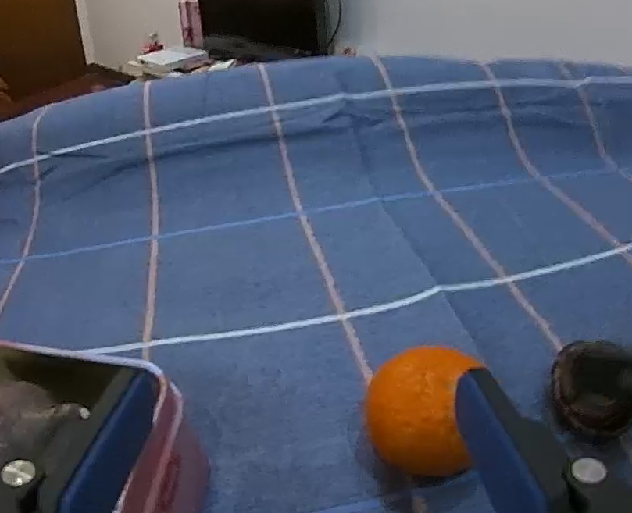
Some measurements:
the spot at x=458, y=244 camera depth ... 259 millimeters.
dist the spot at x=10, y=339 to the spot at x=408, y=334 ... 197 millimeters.
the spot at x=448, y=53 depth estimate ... 1298 millimeters.
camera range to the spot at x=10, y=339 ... 206 millimeters.
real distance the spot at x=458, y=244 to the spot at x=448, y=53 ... 1240 millimeters.
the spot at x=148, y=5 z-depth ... 2575 millimeters.
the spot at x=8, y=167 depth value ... 301 millimeters.
